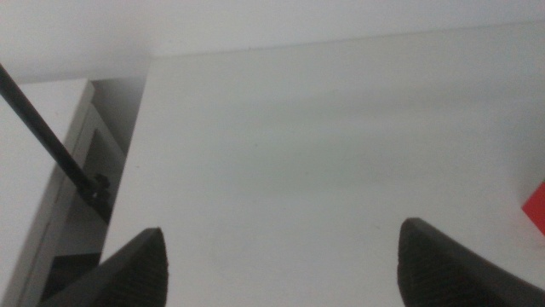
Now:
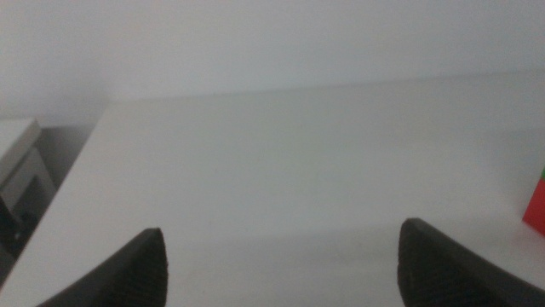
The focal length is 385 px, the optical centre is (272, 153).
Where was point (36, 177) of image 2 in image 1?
[97, 130]
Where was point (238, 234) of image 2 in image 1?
[281, 214]
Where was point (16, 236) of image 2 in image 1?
[94, 195]
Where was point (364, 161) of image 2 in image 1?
[393, 137]
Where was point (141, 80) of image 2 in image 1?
[180, 37]
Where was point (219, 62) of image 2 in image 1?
[254, 19]
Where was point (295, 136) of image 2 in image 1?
[329, 104]
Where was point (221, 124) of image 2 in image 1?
[259, 87]
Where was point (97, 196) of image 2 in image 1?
[159, 170]
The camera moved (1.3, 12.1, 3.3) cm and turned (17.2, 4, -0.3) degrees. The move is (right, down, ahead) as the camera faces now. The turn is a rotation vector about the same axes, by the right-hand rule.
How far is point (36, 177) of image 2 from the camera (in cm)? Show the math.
Same point in image 1: (97, 130)
Lens distortion: small
Corrected for the turn = (97, 130) rotated by (-17.2, -4, 0.3) degrees = (58, 248)
Shift in y = 248 − 177 = 71 px
Pixels from centre = 248 − 153 = 95 px
Depth = (focal length × move down − pixels from centre × move ahead) ÷ shift = (385 × 12.1 − 95 × 3.3) ÷ 71 = (4658.5 − 313.5) ÷ 71 = 4345 ÷ 71 = 61.2 cm
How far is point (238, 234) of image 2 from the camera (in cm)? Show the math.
Same point in image 1: (281, 214)
Lens distortion: small
Corrected for the turn = (281, 214) rotated by (-17.2, -4, 0.3) degrees = (253, 343)
Shift in y = 343 − 234 = 109 px
Pixels from centre = 343 − 153 = 190 px
Depth = (focal length × move down − pixels from centre × move ahead) ÷ shift = (385 × 12.1 − 190 × 3.3) ÷ 109 = (4658.5 − 627) ÷ 109 = 4031.5 ÷ 109 = 37.0 cm
